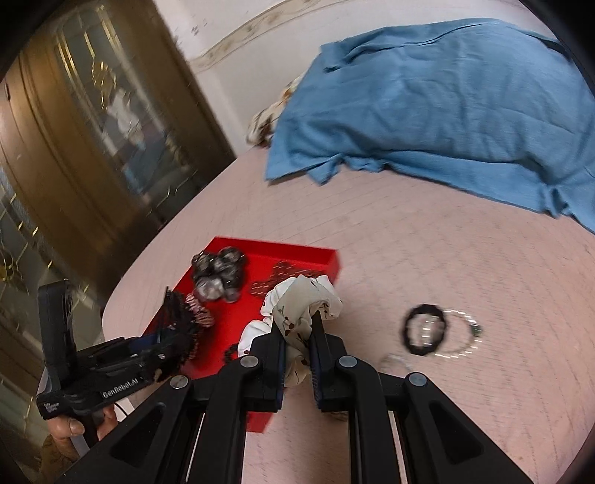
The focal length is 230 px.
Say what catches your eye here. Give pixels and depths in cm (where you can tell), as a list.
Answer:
- black hair tie (425, 329)
- white floral scrunchie (301, 301): 10.3 cm
- pearl bracelet (465, 336)
- glass-door cabinet (92, 130)
- blue cloth (447, 112): 29.0 cm
- red tray (283, 247): 33.5 cm

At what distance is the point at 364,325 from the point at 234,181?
22.86 inches

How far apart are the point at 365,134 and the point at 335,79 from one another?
10.53 inches

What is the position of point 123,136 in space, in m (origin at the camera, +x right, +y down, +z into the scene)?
(-0.741, -0.522, 0.681)

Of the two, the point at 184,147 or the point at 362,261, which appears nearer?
the point at 362,261

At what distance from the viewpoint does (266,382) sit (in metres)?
0.07

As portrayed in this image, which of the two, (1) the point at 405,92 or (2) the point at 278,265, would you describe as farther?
(1) the point at 405,92

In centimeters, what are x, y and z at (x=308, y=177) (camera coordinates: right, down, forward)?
(3.6, -18.9, 51.9)

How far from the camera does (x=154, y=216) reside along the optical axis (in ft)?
2.98

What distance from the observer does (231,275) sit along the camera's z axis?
1.039 ft

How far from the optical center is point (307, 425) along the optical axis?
18.4cm

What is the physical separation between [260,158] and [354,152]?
1.101ft

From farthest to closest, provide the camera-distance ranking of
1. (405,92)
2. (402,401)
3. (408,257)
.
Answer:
(405,92), (408,257), (402,401)

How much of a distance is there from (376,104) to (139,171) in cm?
95.8

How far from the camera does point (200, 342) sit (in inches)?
11.45

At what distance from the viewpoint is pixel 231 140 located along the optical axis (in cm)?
109.9

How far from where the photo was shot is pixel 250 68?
0.76 metres

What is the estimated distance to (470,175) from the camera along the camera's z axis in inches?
12.56
